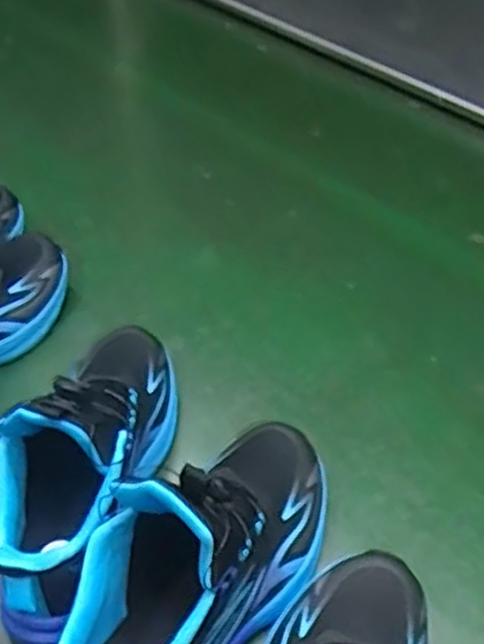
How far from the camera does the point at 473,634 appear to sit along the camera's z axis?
50.8 centimetres

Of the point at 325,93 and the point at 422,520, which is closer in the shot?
the point at 422,520

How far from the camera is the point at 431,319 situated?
69.9 cm

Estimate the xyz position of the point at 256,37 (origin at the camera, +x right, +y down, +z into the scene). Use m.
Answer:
(0.018, -0.373, 1.064)

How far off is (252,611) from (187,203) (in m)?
0.463

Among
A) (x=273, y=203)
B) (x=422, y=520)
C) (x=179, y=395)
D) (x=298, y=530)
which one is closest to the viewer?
(x=298, y=530)

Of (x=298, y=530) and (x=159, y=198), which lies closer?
(x=298, y=530)

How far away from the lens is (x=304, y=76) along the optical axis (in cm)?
98.4

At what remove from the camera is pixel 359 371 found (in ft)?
2.160

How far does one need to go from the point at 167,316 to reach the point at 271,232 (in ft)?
0.478

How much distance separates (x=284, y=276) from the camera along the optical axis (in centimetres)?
74.6

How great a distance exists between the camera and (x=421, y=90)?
95.6 centimetres

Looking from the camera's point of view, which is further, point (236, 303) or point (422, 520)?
point (236, 303)

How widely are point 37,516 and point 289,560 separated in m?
0.177

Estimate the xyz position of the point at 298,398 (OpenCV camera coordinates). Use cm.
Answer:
(4.6, 6.4, 64.3)

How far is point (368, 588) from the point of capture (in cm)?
47.5

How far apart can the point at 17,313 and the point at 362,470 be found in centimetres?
32.1

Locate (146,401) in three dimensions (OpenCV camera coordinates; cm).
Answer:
(-7.3, 6.1, 58.7)

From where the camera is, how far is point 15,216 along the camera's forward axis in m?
0.762

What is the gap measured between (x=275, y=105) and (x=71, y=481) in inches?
22.11

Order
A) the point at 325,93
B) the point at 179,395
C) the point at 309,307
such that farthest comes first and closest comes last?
the point at 325,93 > the point at 309,307 > the point at 179,395

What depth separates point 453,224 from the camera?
79.5 centimetres

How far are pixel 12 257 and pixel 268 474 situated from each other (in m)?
0.324
